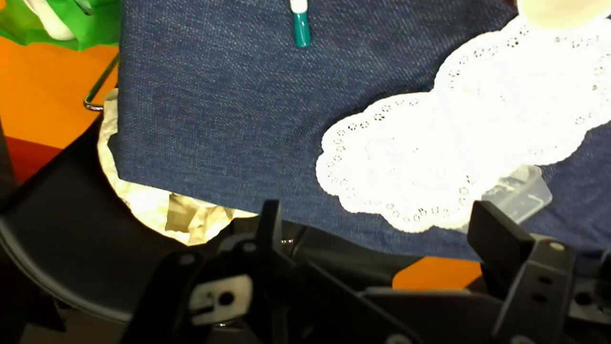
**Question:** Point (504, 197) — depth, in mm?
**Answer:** roughly 479mm

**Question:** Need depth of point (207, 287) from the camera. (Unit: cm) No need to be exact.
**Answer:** roughly 11cm

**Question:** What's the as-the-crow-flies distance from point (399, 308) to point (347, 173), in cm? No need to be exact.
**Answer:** roughly 43cm

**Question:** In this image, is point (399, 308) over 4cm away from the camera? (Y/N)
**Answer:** Y

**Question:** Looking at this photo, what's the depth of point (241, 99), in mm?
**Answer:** roughly 429mm

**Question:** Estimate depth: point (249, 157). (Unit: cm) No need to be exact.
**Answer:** roughly 50cm

